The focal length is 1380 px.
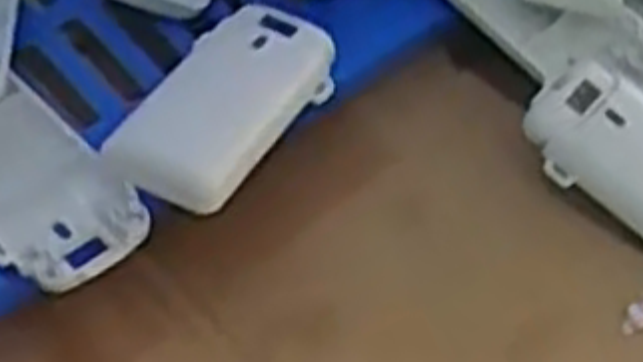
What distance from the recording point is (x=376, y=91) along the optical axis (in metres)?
0.516

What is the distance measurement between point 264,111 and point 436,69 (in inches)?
3.15

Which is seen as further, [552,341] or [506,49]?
[506,49]

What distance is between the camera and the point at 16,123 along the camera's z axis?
474 mm

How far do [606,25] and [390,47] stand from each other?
0.082 meters

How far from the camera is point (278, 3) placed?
51.2cm

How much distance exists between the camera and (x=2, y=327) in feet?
1.514

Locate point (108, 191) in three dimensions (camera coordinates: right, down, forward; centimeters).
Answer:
(-7.0, 0.3, 46.1)

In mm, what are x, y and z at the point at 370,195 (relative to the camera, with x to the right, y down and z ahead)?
(18, 5, 498)

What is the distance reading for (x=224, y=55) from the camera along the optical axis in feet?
1.607

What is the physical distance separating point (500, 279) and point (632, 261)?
1.84 inches

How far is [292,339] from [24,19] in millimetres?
154

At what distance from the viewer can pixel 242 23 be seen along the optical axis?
0.499 meters

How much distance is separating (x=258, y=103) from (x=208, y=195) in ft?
0.133

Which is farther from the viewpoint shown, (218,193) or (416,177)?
(416,177)

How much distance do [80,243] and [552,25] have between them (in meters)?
0.192

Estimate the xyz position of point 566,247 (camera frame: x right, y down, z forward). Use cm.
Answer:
(8.5, 2.3, 47.9)

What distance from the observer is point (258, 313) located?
0.477 m

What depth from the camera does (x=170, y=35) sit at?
1.677ft

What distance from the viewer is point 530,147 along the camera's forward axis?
0.489 m
